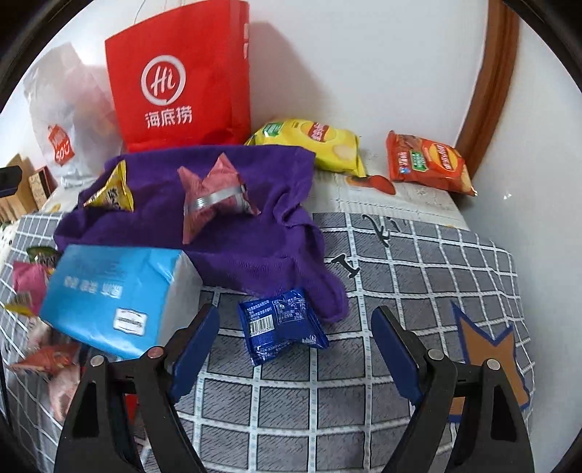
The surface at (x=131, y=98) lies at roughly 0.23 m from the camera.
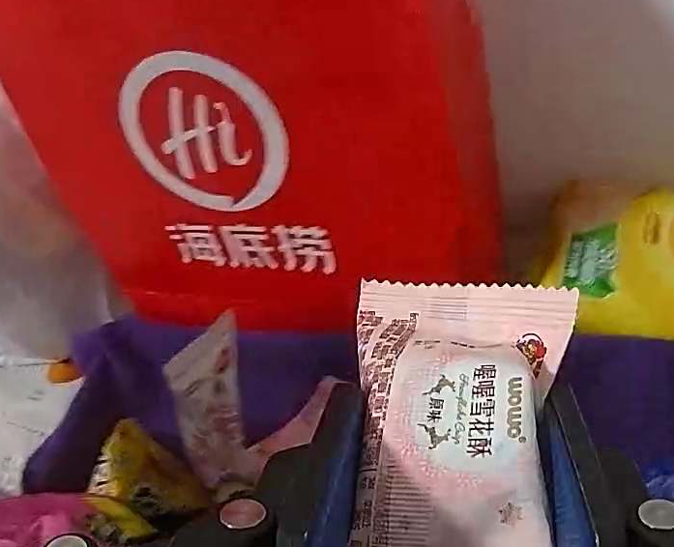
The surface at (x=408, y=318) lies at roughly 0.13 m from the camera.
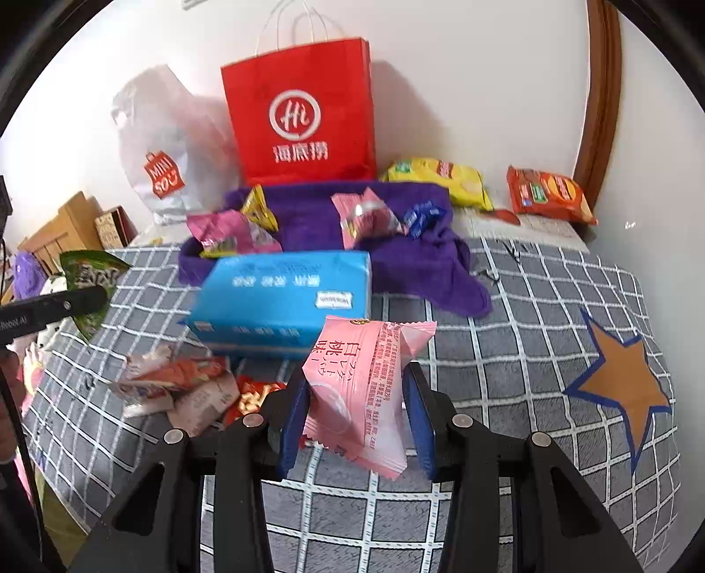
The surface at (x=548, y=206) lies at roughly 0.38 m from the camera.
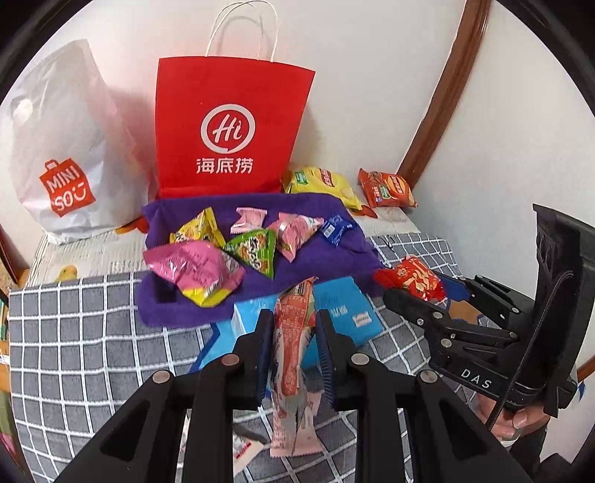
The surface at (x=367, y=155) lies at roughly 0.58 m from the camera.
